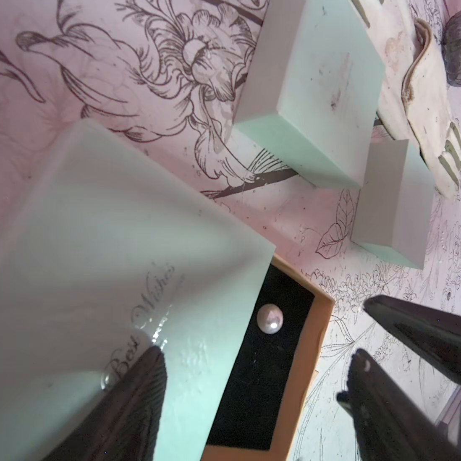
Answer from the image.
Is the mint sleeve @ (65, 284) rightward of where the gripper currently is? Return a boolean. false
